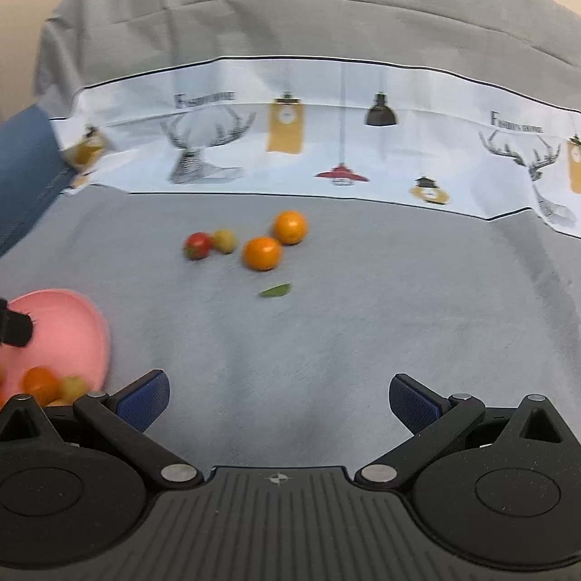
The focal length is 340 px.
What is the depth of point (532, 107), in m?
0.462
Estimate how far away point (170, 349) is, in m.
0.295
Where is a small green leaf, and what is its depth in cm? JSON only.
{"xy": [284, 288], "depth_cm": 34.4}
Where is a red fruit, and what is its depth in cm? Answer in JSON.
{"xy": [198, 245], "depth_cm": 37.3}
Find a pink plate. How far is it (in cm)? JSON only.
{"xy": [69, 342], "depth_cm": 28.5}
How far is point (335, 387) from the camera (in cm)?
26.6
